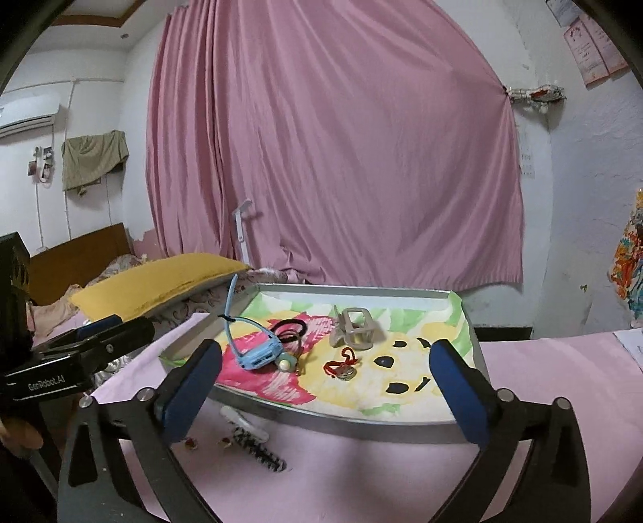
Point (127, 163) — depth? Round it. Say it as you would aloud.
one hundred seventy-six centimetres
Point (249, 223) — depth? Round it. Say it as you would aloud.
one hundred forty-three centimetres
Point (432, 100) — depth? Round it. Say it as you would aloud.
eighty-four centimetres
